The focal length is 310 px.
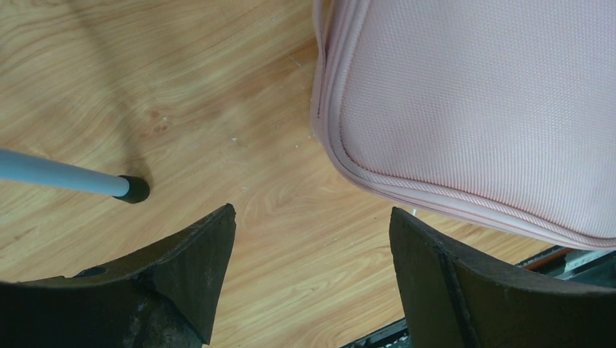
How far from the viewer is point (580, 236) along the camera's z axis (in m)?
0.182

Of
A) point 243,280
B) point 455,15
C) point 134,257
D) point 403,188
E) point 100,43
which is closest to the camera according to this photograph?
point 134,257

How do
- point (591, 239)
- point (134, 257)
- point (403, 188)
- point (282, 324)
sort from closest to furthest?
point (134, 257), point (403, 188), point (591, 239), point (282, 324)

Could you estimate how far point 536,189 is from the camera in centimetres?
16.4

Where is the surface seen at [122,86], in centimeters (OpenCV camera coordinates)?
(-13.4, -6.3, 21.7)

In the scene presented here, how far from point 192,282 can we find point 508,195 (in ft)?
0.524

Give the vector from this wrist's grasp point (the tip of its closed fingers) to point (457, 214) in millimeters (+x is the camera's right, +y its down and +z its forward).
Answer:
(81, 4, 23)

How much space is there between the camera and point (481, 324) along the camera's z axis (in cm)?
6.9

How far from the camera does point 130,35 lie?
20.7 cm

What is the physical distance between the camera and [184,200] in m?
0.250

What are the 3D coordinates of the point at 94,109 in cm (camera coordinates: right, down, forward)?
(-15.5, -4.8, 22.0)

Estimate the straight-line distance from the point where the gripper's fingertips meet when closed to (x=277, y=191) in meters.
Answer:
0.110

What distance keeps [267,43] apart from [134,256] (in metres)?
0.175

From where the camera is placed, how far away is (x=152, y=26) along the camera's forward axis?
0.677ft

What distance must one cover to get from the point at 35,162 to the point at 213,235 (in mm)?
101

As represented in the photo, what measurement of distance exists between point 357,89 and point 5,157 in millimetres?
152

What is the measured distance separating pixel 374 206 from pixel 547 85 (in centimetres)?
15.4

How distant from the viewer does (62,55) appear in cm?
20.7

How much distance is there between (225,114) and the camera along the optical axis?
0.231m

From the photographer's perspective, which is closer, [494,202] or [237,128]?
[494,202]

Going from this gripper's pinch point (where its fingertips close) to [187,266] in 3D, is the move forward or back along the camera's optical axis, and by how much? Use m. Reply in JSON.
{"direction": "back", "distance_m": 0.057}

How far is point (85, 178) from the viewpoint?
0.577ft

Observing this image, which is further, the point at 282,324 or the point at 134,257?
the point at 282,324

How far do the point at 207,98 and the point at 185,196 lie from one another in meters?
0.080

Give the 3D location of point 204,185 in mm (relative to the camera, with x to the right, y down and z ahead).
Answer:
(-86, 7, 248)

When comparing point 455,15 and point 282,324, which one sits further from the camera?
point 282,324

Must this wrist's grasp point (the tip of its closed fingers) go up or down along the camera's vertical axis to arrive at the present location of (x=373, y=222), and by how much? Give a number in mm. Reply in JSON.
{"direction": "down", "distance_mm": 22}
